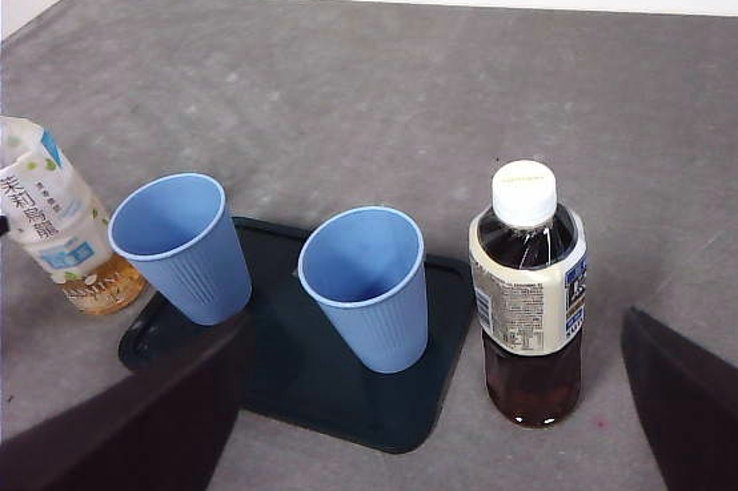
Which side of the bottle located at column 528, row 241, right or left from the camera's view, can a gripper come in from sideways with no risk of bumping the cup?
Right

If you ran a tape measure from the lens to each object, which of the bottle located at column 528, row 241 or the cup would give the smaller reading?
The bottle

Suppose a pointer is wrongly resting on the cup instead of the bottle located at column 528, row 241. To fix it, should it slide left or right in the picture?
Right

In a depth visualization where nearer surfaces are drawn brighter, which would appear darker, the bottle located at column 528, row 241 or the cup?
The cup

